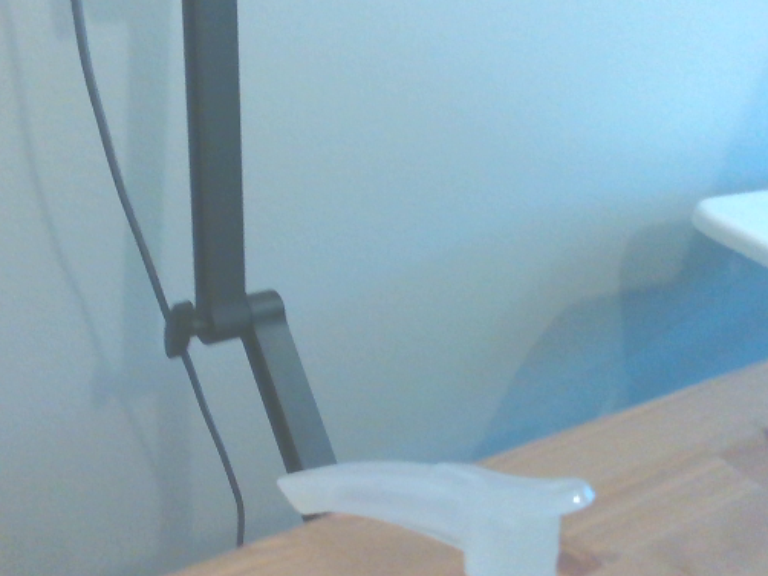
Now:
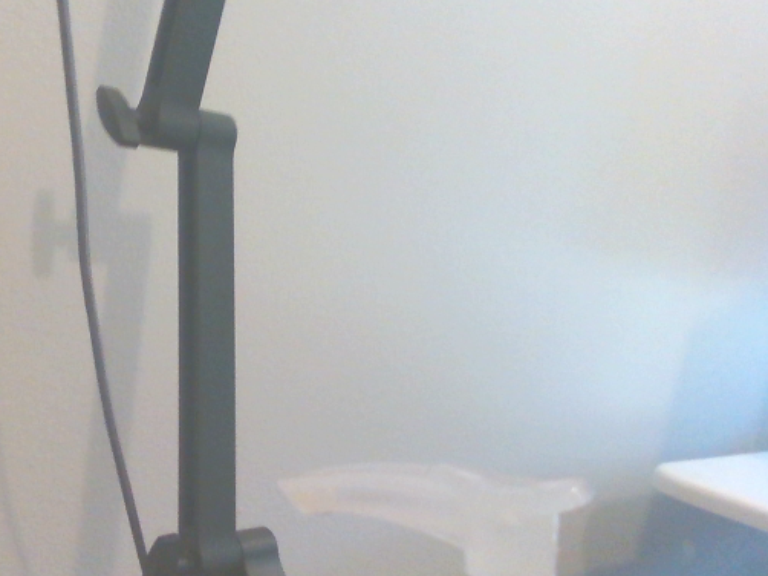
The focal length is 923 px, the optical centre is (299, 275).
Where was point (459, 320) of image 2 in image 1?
[506, 60]
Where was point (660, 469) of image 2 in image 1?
[702, 206]
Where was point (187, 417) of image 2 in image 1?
[196, 196]
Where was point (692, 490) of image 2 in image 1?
[729, 229]
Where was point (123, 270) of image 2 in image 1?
[144, 30]
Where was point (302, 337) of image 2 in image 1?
[334, 86]
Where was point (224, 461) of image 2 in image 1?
[231, 236]
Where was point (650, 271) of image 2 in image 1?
out of view
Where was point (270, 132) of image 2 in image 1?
out of view
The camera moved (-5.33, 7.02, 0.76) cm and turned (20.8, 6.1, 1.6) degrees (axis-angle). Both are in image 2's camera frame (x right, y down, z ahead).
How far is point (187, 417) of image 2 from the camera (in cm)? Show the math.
In image 1: (196, 196)
Lens distortion: small
With the camera's turn undone = (196, 196) rotated by (-20.8, -6.1, -1.6) degrees = (91, 545)
Parallax in y = 545 − 417 = 128 px
Pixels from centre = 545 − 275 = 270 px
Depth = (focal length × move down − pixels from centre × move ahead) / parallax = (923 × 7.02 − 270 × 0.76) / 128 = (6479.46 − 205.2) / 128 = 6274.26 / 128 = 49.0 cm
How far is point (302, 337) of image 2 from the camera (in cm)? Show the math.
In image 1: (334, 86)
Lens distortion: small
With the camera's turn undone = (334, 86) rotated by (-20.8, -6.1, -1.6) degrees = (234, 426)
Parallax in y = 426 − 337 = 89 px
Pixels from centre = 426 − 275 = 151 px
Depth = (focal length × move down − pixels from centre × move ahead) / parallax = (923 × 7.02 − 151 × 0.76) / 89 = (6479.46 − 114.76) / 89 = 6364.7 / 89 = 71.5 cm
